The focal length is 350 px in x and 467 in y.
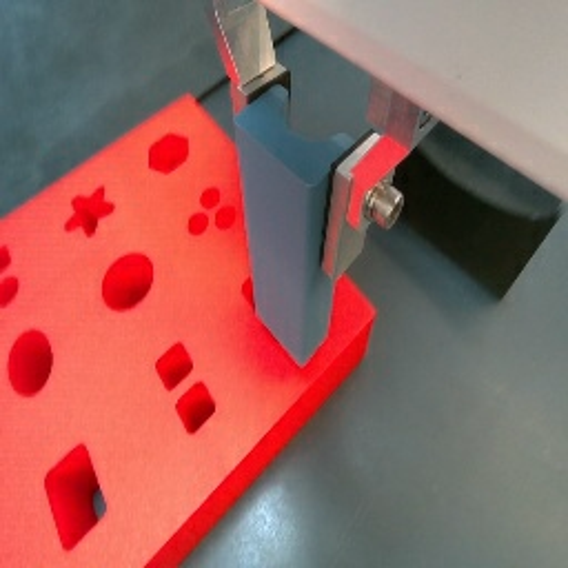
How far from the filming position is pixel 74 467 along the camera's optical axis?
200mm

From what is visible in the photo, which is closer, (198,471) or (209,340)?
(198,471)

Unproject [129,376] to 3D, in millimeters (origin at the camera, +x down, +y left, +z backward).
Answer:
(40, 88, -208)

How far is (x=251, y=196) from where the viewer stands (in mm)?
138

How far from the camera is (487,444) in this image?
22.6 cm

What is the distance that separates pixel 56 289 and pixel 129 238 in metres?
0.055

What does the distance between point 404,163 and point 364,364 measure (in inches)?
4.85

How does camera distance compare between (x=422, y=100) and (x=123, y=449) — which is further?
(x=123, y=449)

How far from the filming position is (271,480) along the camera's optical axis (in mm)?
226

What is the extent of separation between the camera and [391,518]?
0.212 metres

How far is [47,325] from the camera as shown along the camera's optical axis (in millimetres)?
226

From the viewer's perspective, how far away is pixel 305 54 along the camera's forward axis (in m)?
0.417

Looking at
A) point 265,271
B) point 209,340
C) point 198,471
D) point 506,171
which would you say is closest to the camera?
point 265,271

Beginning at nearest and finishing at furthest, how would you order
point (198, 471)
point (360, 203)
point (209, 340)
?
point (360, 203), point (198, 471), point (209, 340)

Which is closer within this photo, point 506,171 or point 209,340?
point 209,340

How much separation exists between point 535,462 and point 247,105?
0.240 meters

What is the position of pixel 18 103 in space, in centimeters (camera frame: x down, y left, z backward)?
(-12.4, 23.3, -31.1)

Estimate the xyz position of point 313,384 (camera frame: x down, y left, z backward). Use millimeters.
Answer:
(43, -21, -204)

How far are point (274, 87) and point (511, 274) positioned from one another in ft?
0.696

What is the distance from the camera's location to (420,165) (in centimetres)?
26.3

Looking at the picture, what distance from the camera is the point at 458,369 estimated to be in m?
0.248

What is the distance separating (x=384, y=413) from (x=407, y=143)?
0.576ft

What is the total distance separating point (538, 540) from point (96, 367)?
0.900ft
